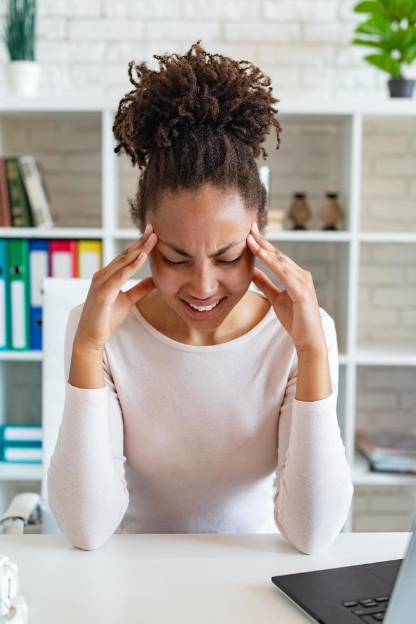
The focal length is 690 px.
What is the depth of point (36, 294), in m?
2.262
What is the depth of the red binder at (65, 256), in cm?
225.2
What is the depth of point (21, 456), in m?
2.324
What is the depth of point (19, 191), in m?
2.254
